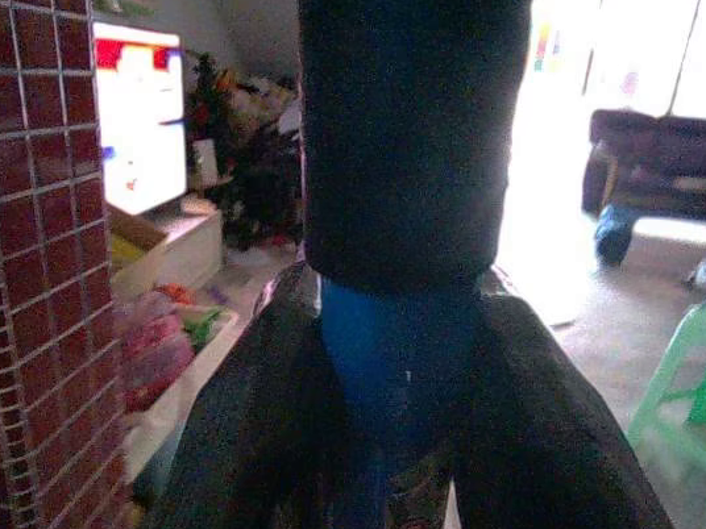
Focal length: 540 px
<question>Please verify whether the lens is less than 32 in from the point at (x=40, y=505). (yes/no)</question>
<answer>Yes</answer>
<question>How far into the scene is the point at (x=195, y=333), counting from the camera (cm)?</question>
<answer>About 105.7 cm</answer>
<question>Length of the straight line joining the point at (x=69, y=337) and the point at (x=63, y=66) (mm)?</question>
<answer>About 256 mm</answer>
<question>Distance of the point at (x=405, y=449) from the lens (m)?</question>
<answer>About 0.074 m</answer>
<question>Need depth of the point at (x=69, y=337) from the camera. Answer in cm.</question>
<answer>About 52.7 cm</answer>
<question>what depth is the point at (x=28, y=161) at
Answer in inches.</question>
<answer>About 17.2 in</answer>
